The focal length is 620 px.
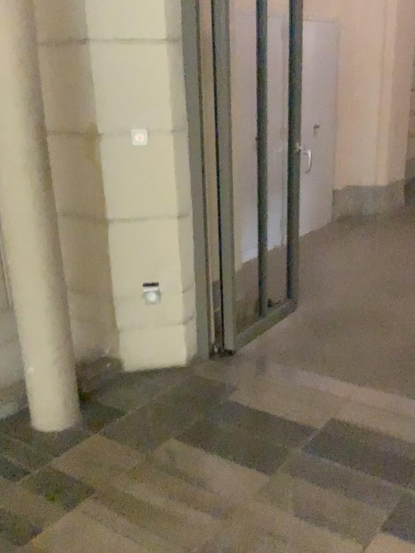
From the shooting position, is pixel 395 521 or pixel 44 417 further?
pixel 44 417

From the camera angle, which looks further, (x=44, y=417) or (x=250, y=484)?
(x=44, y=417)

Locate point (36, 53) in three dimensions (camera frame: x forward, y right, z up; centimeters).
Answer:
(249, -67, 87)

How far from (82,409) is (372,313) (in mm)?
1993

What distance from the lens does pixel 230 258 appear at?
3.66 meters

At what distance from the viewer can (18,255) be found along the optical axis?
8.31ft

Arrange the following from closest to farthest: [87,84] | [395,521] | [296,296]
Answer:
[395,521], [87,84], [296,296]

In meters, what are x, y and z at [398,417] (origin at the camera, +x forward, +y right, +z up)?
(2.74, 0.86, -0.63)

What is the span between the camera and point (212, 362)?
3.39 metres

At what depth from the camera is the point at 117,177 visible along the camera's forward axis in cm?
297

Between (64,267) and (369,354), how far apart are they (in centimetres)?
171

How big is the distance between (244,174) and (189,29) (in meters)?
1.18

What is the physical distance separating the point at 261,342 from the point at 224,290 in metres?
0.38

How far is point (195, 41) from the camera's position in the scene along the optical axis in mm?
2965

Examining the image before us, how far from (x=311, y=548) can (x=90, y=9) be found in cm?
234

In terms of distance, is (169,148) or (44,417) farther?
(169,148)

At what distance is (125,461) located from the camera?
2528 mm

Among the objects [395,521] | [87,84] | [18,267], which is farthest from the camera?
[87,84]

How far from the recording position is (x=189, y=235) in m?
3.18

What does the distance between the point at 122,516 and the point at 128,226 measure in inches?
54.7

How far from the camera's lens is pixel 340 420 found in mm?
2751

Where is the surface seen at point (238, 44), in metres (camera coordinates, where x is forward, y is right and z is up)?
(4.47, 0.22, 1.64)

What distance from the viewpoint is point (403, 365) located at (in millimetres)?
3254
